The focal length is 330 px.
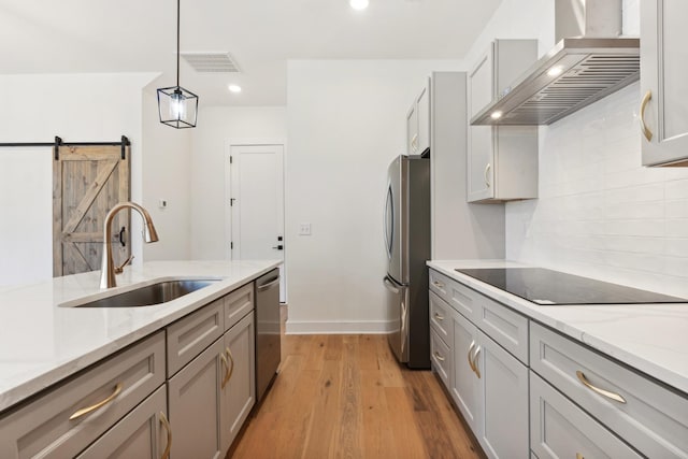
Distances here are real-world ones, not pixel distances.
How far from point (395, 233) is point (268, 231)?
8.10 ft

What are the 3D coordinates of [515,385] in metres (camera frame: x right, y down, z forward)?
(0.62, 0.56, 1.20)

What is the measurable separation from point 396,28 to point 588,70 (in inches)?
77.7

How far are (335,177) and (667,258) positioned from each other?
264 centimetres

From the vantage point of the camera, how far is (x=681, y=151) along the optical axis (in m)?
0.83

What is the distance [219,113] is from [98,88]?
1.38 metres

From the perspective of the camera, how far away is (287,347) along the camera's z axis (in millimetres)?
3049

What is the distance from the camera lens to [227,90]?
414cm

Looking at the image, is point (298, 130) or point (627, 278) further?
point (298, 130)

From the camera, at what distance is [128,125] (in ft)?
12.3

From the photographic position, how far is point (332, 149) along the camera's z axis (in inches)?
136

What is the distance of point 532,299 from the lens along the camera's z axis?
1140mm

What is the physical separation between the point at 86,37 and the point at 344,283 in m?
3.32

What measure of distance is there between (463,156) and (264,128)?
3.11 metres

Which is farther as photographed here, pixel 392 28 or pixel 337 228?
pixel 337 228

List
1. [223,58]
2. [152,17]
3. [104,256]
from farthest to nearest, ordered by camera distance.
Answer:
[223,58] → [152,17] → [104,256]

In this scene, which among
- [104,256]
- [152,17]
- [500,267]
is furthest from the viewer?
[152,17]

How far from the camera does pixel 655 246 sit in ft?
4.27

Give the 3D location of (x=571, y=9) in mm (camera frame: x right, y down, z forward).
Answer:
(1081, -1047, 1575)

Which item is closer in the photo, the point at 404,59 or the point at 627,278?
the point at 627,278

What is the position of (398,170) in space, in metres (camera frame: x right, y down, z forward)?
(0.42, -0.46, 2.56)

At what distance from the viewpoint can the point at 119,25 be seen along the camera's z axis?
2838 millimetres

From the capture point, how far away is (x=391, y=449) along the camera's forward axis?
5.40ft
